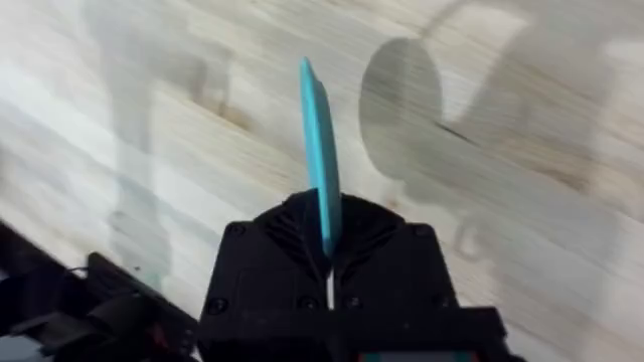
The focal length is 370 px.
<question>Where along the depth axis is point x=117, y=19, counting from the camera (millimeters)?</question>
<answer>Depth: 394 millimeters.</answer>
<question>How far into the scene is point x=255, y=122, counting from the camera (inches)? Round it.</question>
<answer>Maybe 15 inches.</answer>
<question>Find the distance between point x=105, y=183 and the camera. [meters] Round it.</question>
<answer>Roughly 0.48 meters from the viewpoint.</answer>
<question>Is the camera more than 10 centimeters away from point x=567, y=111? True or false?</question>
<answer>true</answer>
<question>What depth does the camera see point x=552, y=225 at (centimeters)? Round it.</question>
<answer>Looks like 30 centimeters.</answer>
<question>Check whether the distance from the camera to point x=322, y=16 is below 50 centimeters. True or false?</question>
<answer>true</answer>
